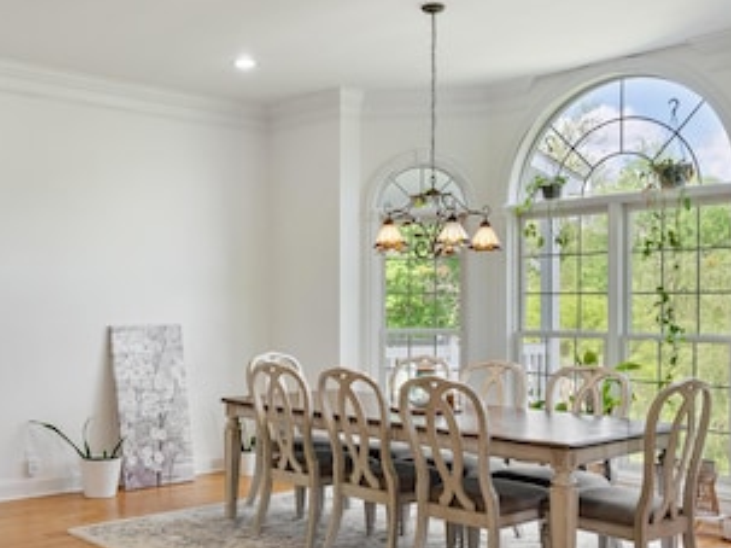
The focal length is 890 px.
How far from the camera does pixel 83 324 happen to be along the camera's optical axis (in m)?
6.34

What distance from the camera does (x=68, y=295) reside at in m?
6.26

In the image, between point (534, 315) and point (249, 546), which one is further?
point (534, 315)

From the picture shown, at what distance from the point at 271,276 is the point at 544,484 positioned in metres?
3.67

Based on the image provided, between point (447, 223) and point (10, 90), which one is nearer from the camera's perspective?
point (447, 223)

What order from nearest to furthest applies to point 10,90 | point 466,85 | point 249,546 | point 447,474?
point 447,474, point 249,546, point 10,90, point 466,85

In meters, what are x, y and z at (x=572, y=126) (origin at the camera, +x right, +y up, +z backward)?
(1.48, 1.06, -6.75)

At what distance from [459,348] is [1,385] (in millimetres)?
3446

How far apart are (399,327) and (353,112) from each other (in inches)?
68.1

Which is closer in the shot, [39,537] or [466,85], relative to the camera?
[39,537]

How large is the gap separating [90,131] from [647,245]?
3989 mm

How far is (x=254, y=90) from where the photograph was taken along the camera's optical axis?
696 cm

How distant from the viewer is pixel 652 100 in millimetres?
6334

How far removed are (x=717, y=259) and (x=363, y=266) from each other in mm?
2539

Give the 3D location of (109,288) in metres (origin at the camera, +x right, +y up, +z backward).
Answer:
(-1.91, -0.11, -6.51)

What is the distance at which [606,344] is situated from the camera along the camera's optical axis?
6.44 m

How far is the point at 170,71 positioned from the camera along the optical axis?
6324mm

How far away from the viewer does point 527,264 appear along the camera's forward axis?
22.8ft

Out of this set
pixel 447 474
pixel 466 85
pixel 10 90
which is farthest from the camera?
pixel 466 85

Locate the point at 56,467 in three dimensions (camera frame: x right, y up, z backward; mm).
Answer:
(-2194, -1372, -6090)

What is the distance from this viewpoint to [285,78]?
6.63 m

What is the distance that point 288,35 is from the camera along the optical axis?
5.56 metres

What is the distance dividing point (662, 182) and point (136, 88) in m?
3.77
